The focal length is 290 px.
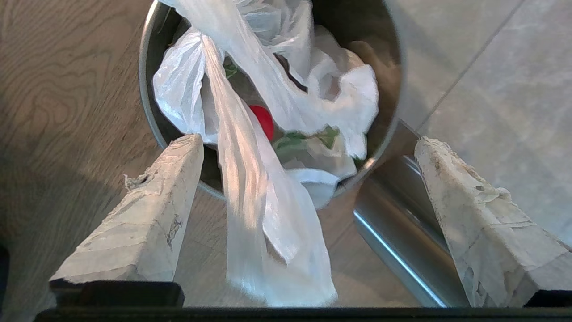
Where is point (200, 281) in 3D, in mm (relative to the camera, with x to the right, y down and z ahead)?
(-193, 265, 649)

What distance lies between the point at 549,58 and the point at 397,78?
67.3cm

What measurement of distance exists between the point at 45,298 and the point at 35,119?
0.385m

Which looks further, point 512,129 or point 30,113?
point 512,129

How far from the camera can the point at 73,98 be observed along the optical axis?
0.457m

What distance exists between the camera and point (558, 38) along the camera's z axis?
2.076ft

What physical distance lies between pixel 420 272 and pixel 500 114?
0.449 meters

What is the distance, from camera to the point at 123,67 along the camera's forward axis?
45.6 cm

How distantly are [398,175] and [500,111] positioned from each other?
31.7cm

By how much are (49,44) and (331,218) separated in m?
0.598

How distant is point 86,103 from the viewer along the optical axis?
46.3 cm

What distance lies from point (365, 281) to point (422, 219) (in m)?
0.345

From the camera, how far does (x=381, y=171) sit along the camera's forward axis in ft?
2.062

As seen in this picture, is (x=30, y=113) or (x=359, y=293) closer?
(x=30, y=113)

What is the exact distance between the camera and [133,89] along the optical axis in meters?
0.470

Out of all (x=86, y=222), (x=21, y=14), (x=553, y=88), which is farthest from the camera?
(x=553, y=88)

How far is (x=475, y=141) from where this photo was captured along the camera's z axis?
683 millimetres

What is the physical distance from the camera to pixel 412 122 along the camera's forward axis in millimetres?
622

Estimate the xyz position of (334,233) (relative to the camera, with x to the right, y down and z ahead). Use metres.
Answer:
(0.114, 0.166, 0.685)

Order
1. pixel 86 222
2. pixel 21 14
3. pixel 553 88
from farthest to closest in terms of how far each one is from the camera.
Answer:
pixel 553 88
pixel 86 222
pixel 21 14

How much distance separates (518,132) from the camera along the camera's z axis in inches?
27.79

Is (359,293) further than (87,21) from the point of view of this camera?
Yes

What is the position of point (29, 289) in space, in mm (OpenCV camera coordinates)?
(-512, 249, 574)
